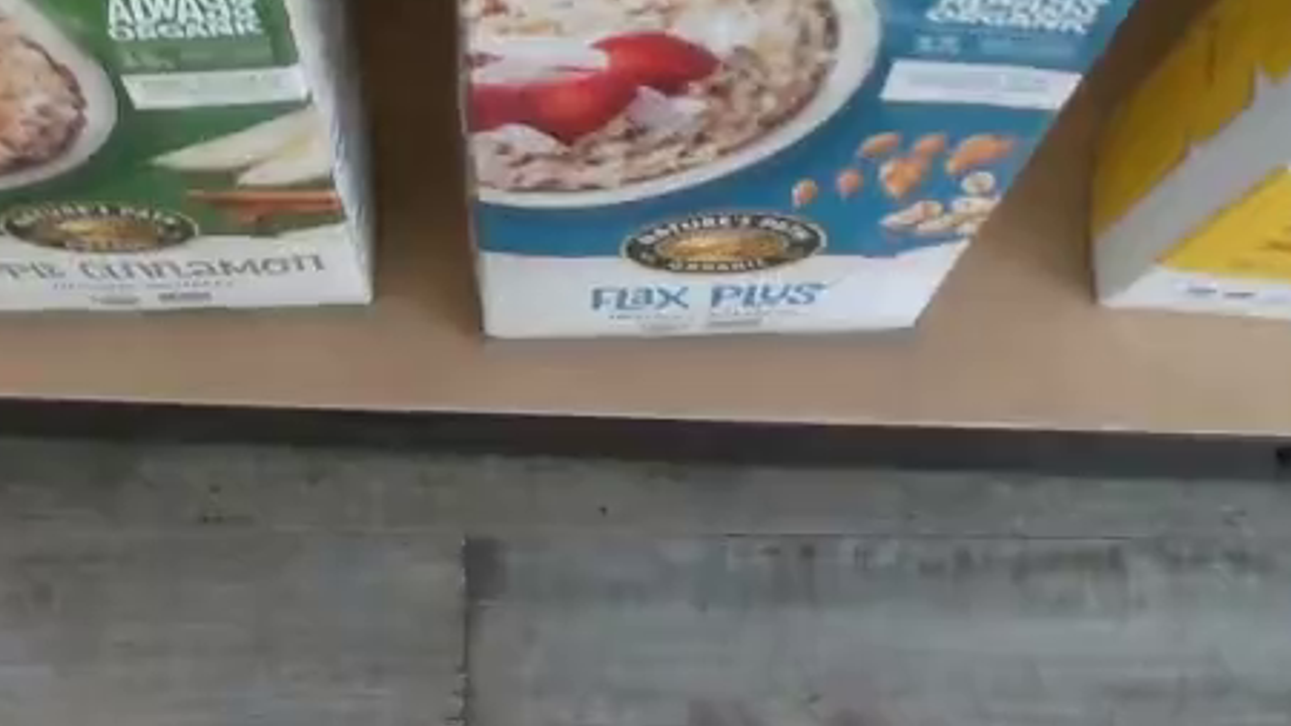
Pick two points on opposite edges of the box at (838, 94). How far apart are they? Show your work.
Real size ≈ 12.3 cm
Endpoints: (469, 94), (1068, 94)
Size in pixels = 1068 - 469 = 599 px
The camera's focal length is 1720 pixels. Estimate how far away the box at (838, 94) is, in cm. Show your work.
Distance from the camera = focal length * real size / size in pixels = 1720 * 12.3 / 599 = 35.3 cm
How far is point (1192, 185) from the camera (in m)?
0.442
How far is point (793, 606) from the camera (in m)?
0.587
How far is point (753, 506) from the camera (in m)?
0.592
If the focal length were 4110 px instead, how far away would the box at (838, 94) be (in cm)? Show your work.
Distance from the camera = focal length * real size / size in pixels = 4110 * 12.3 / 599 = 84.4 cm
